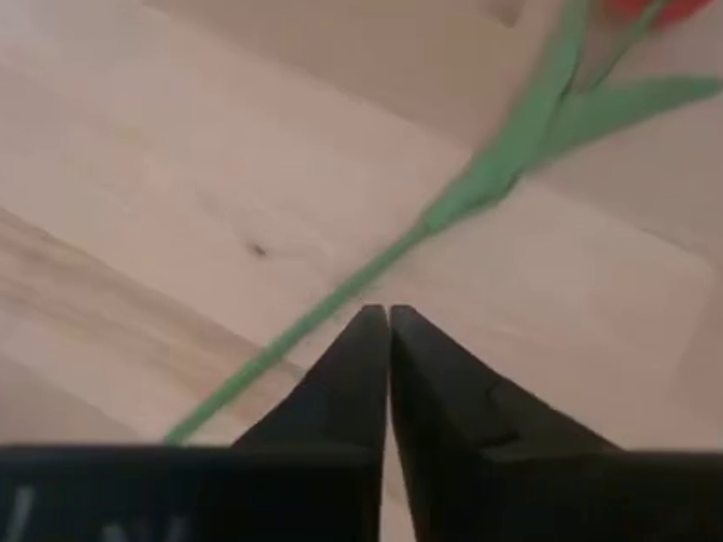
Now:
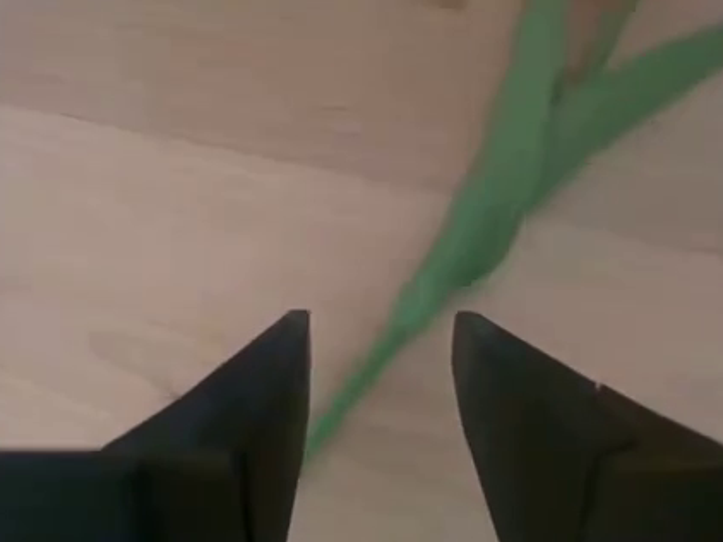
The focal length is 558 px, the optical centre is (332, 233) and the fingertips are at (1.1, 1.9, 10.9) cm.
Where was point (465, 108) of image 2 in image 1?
[497, 93]
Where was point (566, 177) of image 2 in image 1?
[555, 155]
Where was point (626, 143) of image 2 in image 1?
[600, 142]
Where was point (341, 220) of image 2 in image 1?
[396, 150]
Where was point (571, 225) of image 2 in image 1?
[552, 188]
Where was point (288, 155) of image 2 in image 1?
[368, 97]
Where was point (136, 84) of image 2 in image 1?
[266, 22]
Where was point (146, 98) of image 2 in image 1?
[272, 34]
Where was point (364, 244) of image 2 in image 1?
[409, 169]
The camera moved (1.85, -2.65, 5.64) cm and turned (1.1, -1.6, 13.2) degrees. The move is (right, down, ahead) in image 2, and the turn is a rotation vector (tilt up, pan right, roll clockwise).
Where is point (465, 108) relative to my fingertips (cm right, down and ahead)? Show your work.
In image 1: (497, 93)
Lens distortion: small
Corrected for the turn = (497, 93) rotated by (-1.1, 1.6, -13.2) degrees = (478, 67)
Shift in y = 67 - 108 = -41 px
Pixels from centre = 67 - 233 = -166 px
Depth = (focal length * move down - pixels from centre * move ahead) / shift = (558 * (-2.65) - (-166) * 5.64) / (-41) = (-1478.7 - (-936.24)) / (-41) = -542.46 / (-41) = 13.2 cm
Right of the camera = (x - centre x) * depth / focal length = (465 - 332) * 13.2 / 558 = 3.1 cm
Down from the camera = (y - centre y) * depth / focal length = (108 - 233) * 13.2 / 558 = -3.0 cm
From the fingertips = (right, down, depth) - fingertips = (3.1, -3.0, 13.2) - (1.1, 1.9, 10.9) = (2.0, -4.9, 2.3) cm
Is that point where the fingertips would close? no
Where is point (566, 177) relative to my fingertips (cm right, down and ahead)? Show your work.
In image 1: (555, 155)
Lens distortion: small
Corrected for the turn = (555, 155) rotated by (-1.1, 1.6, -13.2) degrees = (550, 114)
Shift in y = 114 - 177 = -63 px
Pixels from centre = 114 - 233 = -119 px
Depth = (focal length * move down - pixels from centre * move ahead) / shift = (558 * (-2.65) - (-119) * 5.64) / (-63) = (-1478.7 - (-671.16)) / (-63) = -807.54 / (-63) = 12.8 cm
Right of the camera = (x - centre x) * depth / focal length = (566 - 332) * 12.8 / 558 = 5.4 cm
Down from the camera = (y - centre y) * depth / focal length = (177 - 233) * 12.8 / 558 = -1.3 cm
From the fingertips = (right, down, depth) - fingertips = (5.4, -1.3, 12.8) - (1.1, 1.9, 10.9) = (4.3, -3.2, 1.9) cm
Is that point where the fingertips would close? no
